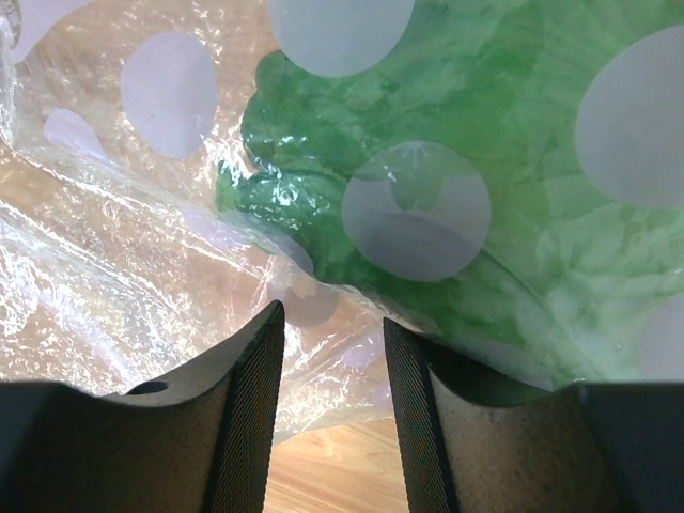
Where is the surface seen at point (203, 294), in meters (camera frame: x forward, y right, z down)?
(0.236, -0.076, 0.023)

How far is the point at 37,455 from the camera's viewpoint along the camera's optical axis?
3.3 cm

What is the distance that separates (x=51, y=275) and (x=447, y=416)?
0.986ft

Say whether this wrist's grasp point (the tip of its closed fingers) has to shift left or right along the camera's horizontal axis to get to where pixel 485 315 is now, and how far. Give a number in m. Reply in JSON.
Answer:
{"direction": "right", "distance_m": 0.053}

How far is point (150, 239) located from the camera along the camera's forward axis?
0.236 metres

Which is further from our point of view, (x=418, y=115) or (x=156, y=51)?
(x=156, y=51)

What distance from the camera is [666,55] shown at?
128 mm

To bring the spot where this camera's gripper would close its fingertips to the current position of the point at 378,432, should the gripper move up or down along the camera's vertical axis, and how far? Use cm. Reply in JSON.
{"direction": "down", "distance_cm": 7.7}

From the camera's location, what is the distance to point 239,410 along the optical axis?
0.080 m

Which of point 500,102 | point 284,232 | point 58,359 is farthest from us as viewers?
point 58,359

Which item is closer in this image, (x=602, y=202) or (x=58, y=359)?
(x=602, y=202)

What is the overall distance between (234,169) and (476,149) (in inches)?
4.16

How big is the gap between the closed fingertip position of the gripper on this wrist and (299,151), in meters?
0.061

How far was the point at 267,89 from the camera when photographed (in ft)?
0.531

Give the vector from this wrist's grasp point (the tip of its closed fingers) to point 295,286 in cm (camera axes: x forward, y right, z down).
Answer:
(6.4, -2.0, -0.4)

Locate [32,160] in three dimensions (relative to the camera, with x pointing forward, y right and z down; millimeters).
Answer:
(241, -179, -55)

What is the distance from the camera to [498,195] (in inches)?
5.57

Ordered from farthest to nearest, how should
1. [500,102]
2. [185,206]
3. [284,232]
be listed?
1. [185,206]
2. [284,232]
3. [500,102]

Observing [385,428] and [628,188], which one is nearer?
[628,188]

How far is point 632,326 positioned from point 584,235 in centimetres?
3.8

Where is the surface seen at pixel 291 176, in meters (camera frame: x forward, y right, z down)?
(0.158, -0.018, -0.030)

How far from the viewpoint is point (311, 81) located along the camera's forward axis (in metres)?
0.153

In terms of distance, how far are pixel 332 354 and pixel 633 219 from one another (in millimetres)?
146

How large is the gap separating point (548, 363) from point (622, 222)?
5.6cm

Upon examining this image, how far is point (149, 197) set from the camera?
0.733 feet

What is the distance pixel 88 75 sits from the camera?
0.206m

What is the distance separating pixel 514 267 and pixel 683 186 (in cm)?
6.0
